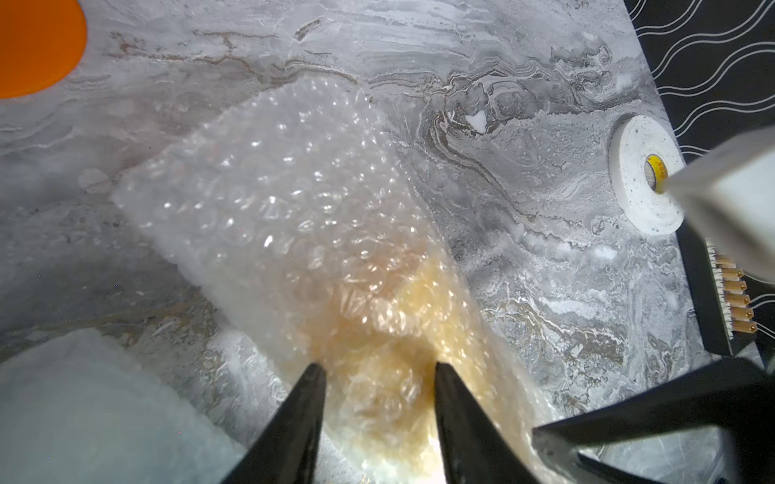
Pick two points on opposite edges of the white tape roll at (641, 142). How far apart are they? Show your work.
Actual span ~ 12.3 cm
Opposite edges: (646, 116), (646, 233)
Apparent span = 233 - 116 = 117 px
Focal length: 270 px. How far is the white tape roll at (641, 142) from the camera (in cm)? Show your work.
Depth = focal length * actual span / apparent span = 270 * 12.3 / 117 = 28.4 cm
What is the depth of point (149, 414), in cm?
13.0
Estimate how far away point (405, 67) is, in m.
0.204
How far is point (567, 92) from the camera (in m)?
0.270
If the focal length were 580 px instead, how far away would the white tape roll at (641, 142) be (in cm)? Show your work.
Depth = focal length * actual span / apparent span = 580 * 12.3 / 117 = 61.0 cm
